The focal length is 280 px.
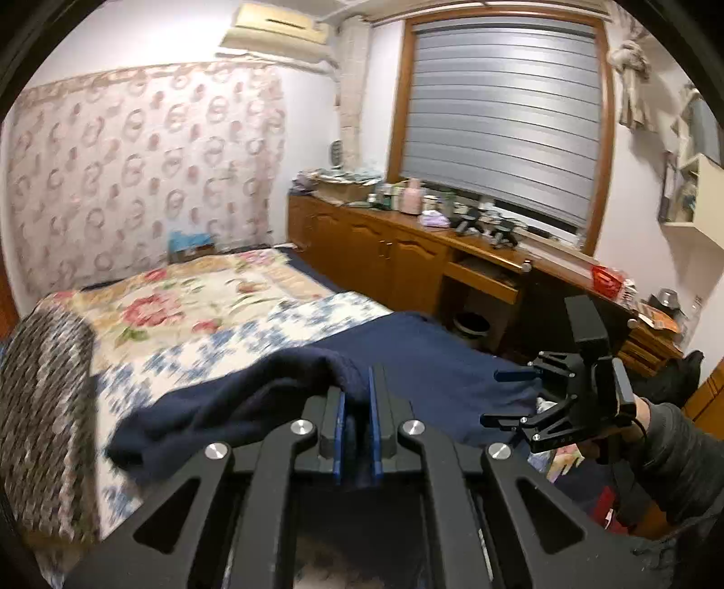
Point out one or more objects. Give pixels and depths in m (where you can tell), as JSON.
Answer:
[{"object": "bed", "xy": [190, 308], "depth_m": 0.915}, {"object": "long wooden bench", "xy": [407, 253], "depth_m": 1.453}, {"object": "flowery blanket", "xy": [150, 376], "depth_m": 0.288}, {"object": "dark blue cloth", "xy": [420, 362], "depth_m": 0.390}, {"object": "window", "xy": [502, 135]}]

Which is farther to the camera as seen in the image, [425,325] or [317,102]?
[317,102]

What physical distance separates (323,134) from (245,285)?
166.2 cm

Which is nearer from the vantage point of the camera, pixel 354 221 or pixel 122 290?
pixel 122 290

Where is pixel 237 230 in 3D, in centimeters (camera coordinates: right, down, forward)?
(-92.4, -53.1, 191.6)

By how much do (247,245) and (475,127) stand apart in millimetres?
1825

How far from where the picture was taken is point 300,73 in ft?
5.410

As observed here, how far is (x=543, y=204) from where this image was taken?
1238mm

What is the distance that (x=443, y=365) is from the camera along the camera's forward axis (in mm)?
387

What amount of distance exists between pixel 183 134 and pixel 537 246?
2.278 m

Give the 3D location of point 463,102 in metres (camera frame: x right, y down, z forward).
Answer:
(0.661, -1.263, 1.351)

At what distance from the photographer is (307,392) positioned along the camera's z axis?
12.5cm

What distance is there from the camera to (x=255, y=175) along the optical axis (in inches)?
72.00

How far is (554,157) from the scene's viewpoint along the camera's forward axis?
1096 mm

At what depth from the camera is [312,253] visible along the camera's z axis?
209.2 centimetres

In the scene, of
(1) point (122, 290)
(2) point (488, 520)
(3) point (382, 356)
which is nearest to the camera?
(2) point (488, 520)

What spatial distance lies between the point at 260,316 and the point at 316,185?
4.171ft

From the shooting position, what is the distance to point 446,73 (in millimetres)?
1333
